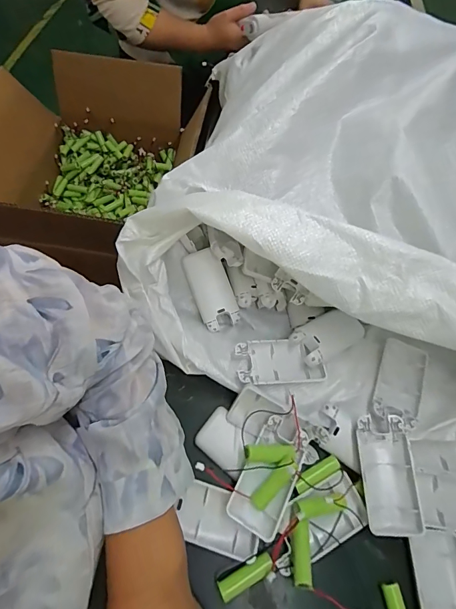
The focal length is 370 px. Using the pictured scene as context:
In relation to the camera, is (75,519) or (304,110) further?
(304,110)

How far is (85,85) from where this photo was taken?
69.1 centimetres

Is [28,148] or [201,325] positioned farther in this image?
[28,148]

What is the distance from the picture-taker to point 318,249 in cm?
34.3

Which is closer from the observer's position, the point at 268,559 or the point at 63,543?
the point at 63,543

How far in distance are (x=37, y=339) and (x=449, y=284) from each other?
1.058ft

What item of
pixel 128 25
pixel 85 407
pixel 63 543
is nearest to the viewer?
pixel 63 543

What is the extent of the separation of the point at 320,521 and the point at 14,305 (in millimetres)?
325

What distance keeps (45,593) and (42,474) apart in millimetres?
95

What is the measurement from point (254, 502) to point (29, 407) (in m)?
0.243

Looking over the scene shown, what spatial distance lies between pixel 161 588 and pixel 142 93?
0.769 metres

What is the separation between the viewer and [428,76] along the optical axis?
0.396 m

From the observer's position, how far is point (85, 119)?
29.36 inches

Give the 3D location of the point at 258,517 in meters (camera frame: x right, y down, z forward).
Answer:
(0.024, 0.179, 0.360)

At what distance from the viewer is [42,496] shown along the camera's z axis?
8.60 inches

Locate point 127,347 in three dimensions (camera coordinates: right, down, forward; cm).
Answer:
(-8.9, 3.3, 33.0)

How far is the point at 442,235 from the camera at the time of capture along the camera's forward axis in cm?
35.6

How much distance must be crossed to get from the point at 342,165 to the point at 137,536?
0.395 m

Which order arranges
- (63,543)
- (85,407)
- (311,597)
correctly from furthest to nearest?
(311,597) > (85,407) > (63,543)

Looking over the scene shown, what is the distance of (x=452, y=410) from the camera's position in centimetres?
40.6

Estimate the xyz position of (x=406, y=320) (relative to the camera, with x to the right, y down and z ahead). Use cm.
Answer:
(15.5, 0.9, 34.2)

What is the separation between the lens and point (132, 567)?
303 mm

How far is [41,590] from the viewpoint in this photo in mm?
243
